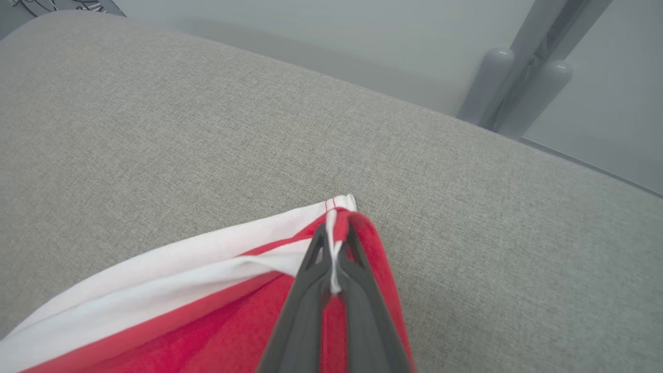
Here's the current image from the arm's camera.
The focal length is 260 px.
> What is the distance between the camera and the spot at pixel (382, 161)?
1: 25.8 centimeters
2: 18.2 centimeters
2: 18.2 centimeters
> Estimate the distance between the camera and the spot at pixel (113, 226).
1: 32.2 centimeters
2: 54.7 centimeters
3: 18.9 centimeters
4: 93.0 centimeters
3: 18.9 centimeters
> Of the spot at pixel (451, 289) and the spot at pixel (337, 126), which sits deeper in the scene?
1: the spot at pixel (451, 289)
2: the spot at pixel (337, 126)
2: the spot at pixel (337, 126)
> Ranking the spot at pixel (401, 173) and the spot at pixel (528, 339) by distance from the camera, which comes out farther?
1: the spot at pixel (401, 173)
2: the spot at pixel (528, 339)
1: the spot at pixel (401, 173)
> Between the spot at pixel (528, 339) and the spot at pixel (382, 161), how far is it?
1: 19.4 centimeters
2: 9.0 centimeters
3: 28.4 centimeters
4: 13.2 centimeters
4: 13.2 centimeters
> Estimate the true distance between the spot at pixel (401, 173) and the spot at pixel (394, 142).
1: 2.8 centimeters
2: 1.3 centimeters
1: 2.8 centimeters
